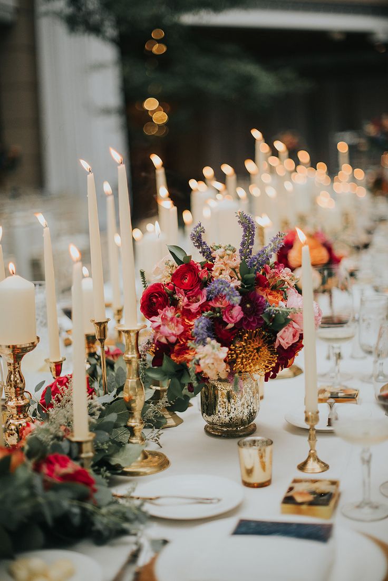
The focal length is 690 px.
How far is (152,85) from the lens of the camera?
898cm

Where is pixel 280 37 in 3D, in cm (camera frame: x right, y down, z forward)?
(144, -420, 1142)

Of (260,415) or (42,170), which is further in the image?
(42,170)

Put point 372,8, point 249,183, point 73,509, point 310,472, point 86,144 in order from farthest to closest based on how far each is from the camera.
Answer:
1. point 372,8
2. point 86,144
3. point 249,183
4. point 310,472
5. point 73,509

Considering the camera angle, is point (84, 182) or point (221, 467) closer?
point (221, 467)

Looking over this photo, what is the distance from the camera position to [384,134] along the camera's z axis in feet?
15.0

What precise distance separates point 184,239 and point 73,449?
2.76 m

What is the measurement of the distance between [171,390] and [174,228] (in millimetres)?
434

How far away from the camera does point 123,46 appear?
929 centimetres

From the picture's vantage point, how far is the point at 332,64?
481 inches

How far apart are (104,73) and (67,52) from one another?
53 cm

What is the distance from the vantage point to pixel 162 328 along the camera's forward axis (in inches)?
48.1

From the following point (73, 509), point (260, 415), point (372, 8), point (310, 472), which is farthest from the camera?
point (372, 8)

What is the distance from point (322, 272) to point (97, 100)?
7331 mm

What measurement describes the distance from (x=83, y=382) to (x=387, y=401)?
0.47 m

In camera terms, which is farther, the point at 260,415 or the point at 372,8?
the point at 372,8

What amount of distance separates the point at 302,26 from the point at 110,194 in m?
10.3

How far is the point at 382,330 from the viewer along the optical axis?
49.2 inches

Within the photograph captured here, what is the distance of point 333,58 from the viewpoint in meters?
12.2

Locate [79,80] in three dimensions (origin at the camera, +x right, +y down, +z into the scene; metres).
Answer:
(-1.45, -2.65, 8.71)

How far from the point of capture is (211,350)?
1.14 m

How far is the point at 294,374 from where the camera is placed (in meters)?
1.74

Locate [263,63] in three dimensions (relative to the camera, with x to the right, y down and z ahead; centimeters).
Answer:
(125, -405, 1226)
